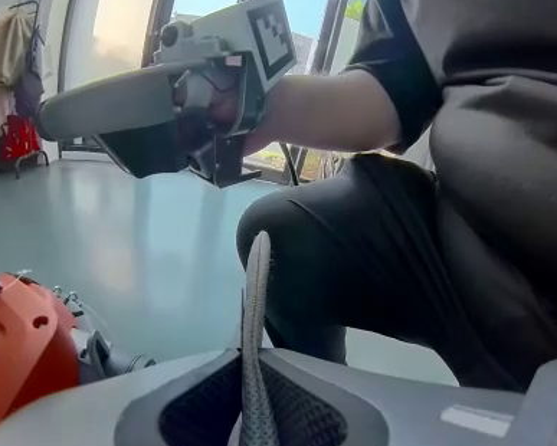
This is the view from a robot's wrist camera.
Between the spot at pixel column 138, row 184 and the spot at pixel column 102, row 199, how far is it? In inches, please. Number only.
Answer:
14
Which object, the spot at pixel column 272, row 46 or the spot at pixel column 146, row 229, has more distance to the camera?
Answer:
spot at pixel column 146, row 229
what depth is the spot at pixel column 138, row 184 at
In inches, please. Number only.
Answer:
57
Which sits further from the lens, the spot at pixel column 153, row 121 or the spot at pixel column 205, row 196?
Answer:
spot at pixel column 205, row 196
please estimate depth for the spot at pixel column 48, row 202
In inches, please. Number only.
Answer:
35
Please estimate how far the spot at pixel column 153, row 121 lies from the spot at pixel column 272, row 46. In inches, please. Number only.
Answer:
4
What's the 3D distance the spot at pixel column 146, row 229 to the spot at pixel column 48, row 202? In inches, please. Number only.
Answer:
29
